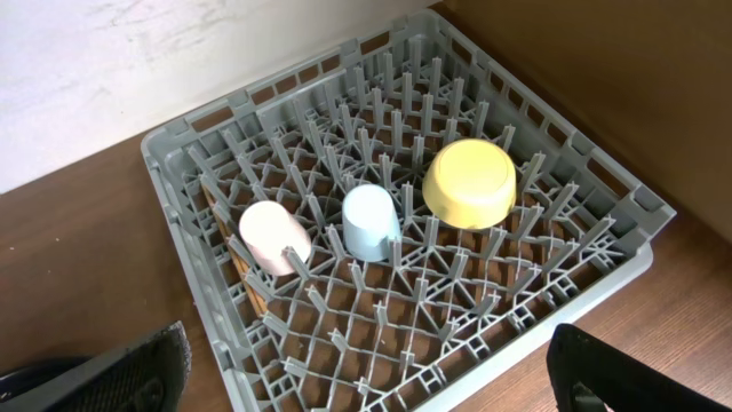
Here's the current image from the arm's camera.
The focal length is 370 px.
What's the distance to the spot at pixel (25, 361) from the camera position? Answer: approximately 48.2 cm
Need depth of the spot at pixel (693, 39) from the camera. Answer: approximately 40.4 cm
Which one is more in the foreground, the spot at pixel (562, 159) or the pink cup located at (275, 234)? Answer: the pink cup located at (275, 234)
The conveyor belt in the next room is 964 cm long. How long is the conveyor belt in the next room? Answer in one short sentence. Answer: The conveyor belt is 964 cm long.
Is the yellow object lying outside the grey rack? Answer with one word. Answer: No
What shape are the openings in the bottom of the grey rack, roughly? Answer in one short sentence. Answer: The openings are roughly diamond-shaped.
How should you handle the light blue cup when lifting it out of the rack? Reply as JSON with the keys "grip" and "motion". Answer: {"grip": "gently around the sides, avoiding the nearby posts", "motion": "lift straight up until clear of the posts"}
